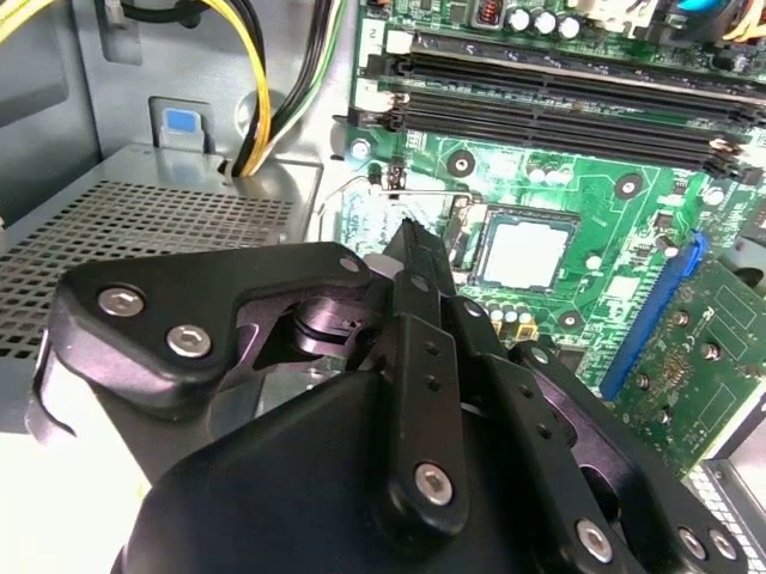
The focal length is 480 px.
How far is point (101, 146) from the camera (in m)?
0.209
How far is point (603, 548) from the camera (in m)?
0.066
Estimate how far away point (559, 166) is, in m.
0.203
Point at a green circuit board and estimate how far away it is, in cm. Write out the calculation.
Position in the image: (682, 400)
Edge pixels: (655, 331), (749, 411)
Size in pixels = √((749 - 655)² + (411 - 331)²) = 123 px
Physical size ≈ 5.6 cm
Depth = focal length × physical size / size in pixels = 480 × 5.6 / 123 = 21.9 cm
